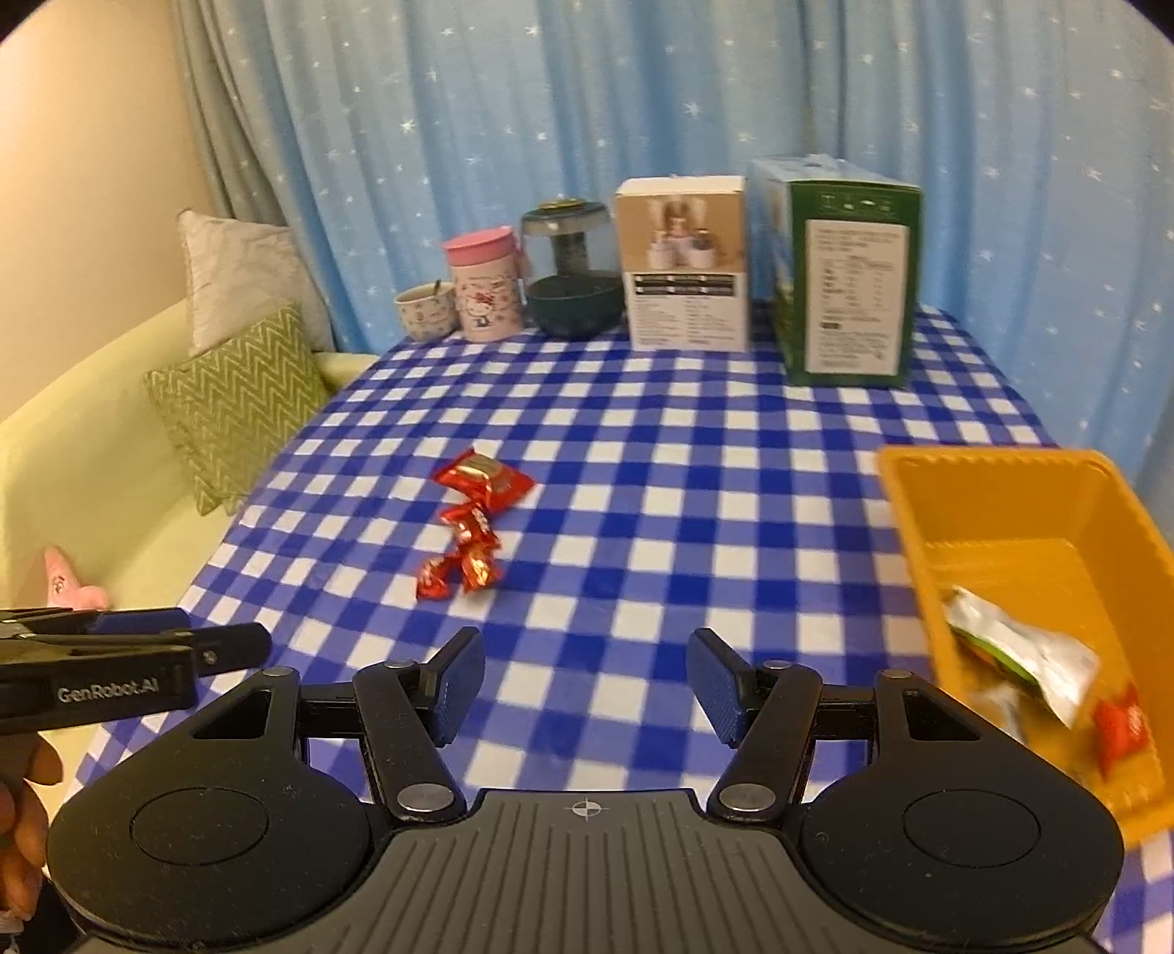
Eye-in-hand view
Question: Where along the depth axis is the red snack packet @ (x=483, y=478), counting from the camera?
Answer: 41.6 centimetres

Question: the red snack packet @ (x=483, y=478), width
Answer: 3.7 centimetres

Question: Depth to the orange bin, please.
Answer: 29.9 centimetres

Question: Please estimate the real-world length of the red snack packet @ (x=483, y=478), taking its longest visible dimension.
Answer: 6.1 centimetres

